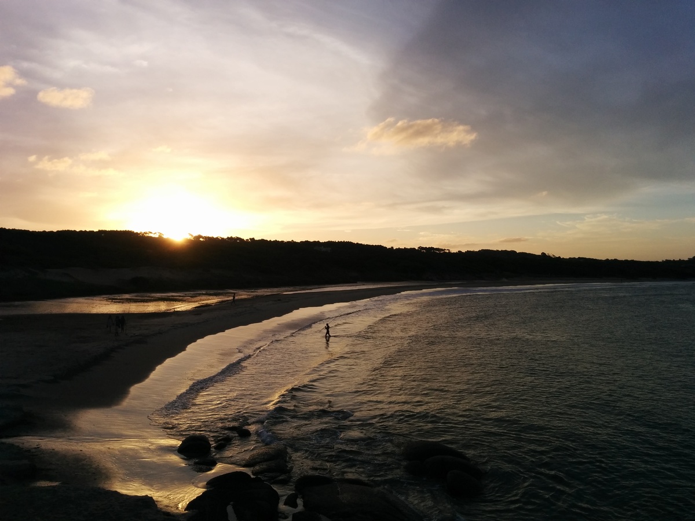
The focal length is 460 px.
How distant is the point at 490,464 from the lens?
1116cm

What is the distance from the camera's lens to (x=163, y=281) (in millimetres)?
57094

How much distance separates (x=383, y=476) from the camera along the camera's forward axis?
10.4 metres

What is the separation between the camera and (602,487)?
402 inches

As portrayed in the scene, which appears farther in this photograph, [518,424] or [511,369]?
[511,369]

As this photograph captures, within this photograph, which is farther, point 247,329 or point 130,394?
point 247,329

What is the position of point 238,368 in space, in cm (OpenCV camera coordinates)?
(-477, 472, 2002)

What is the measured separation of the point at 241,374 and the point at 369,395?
224 inches

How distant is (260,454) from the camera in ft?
35.8

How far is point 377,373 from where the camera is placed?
20.1 meters

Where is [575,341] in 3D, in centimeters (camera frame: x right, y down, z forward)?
(1377, 492, 2770)

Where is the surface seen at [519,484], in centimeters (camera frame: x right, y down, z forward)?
(386, 502, 1027)

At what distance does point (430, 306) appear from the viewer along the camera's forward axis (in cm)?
4769

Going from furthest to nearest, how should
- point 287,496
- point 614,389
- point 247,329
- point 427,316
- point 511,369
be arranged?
point 427,316
point 247,329
point 511,369
point 614,389
point 287,496

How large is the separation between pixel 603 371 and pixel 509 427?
9.24m

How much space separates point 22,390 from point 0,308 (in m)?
25.1

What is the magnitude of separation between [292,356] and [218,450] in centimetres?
1224

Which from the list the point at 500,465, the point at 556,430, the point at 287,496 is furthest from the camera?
the point at 556,430

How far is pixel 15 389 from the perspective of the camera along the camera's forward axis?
13.5 meters

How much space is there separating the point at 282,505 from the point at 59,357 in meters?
13.6

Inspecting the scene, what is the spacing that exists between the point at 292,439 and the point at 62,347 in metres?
13.0

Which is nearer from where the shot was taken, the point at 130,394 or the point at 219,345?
the point at 130,394

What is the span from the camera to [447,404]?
1568 cm
